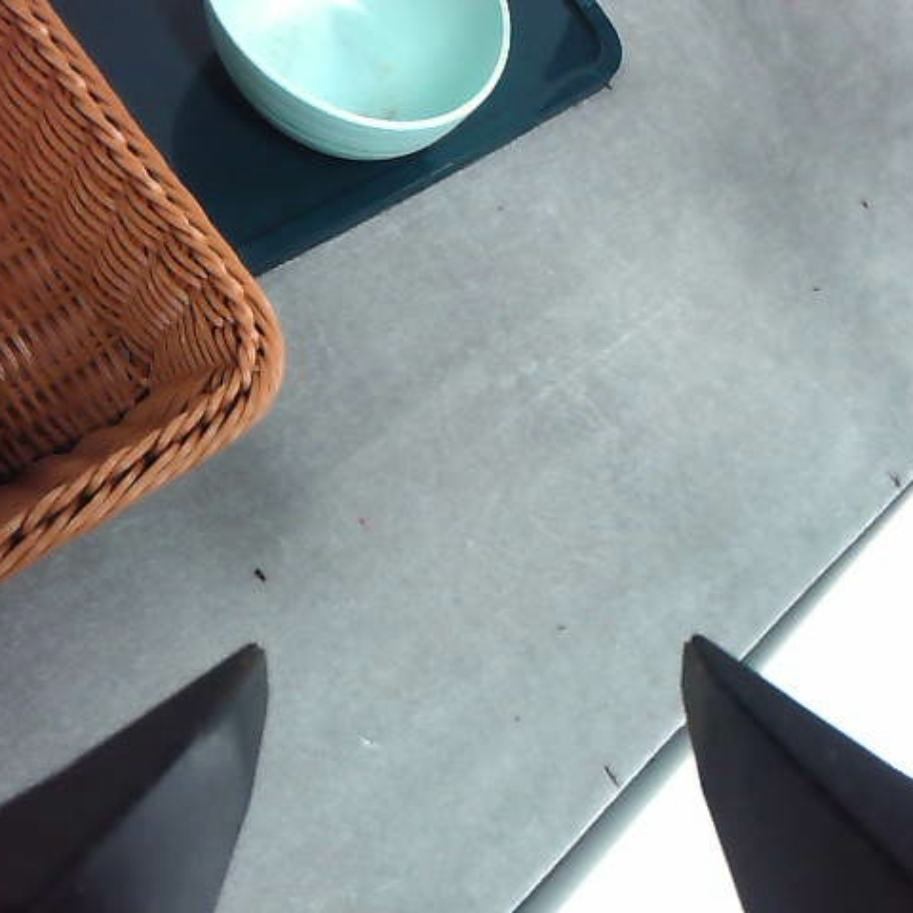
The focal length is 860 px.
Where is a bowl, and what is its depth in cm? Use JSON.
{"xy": [362, 69], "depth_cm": 38.4}
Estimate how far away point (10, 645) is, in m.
0.279
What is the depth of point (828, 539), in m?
0.415
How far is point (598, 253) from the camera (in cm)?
41.0
